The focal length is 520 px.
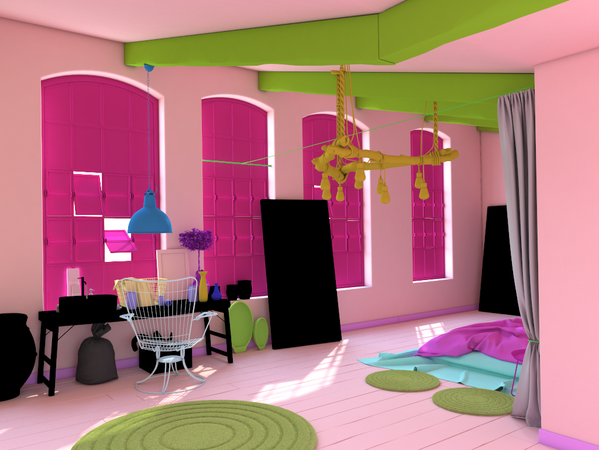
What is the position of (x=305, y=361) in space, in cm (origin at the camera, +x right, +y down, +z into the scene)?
(8, 170, 673)

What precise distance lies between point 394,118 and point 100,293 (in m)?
6.01

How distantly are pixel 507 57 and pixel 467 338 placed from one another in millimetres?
3639

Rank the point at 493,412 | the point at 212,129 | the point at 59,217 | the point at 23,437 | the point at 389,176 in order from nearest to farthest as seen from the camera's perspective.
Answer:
1. the point at 23,437
2. the point at 493,412
3. the point at 59,217
4. the point at 212,129
5. the point at 389,176

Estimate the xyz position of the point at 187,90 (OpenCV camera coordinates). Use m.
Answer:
(-1.54, -1.93, 7.14)

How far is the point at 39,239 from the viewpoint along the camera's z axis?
19.7 feet

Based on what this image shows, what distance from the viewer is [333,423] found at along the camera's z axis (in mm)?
4519

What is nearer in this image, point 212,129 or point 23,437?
point 23,437

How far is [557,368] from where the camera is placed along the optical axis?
3.92 m

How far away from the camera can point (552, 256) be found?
12.9ft

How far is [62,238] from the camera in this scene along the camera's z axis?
635 cm

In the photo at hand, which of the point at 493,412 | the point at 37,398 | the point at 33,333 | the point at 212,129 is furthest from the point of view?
the point at 212,129

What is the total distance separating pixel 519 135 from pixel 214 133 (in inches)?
182

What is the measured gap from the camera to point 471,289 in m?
11.0

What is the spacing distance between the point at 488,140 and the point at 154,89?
24.0ft

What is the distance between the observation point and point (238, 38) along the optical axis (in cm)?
433

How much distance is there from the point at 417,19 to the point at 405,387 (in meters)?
3.87

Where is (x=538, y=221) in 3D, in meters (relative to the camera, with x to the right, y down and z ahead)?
(1.86, -0.08, 4.03)

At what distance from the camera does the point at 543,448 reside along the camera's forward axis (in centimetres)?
392

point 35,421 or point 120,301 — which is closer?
point 35,421

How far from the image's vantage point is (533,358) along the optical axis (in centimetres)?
420

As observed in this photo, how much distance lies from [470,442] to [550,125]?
99.3 inches
